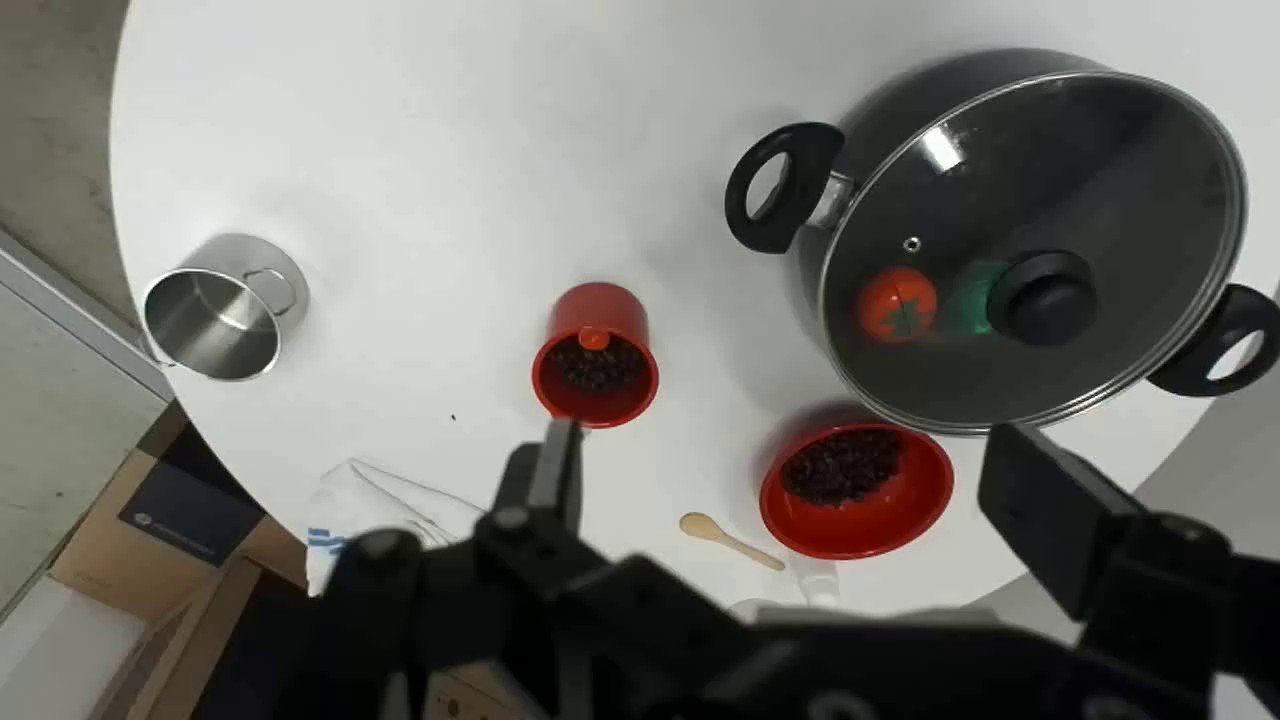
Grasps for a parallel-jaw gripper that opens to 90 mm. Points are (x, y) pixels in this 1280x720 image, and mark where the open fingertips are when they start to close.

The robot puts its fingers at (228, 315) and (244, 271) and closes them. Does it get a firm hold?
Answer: No

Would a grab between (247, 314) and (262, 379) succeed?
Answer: Yes

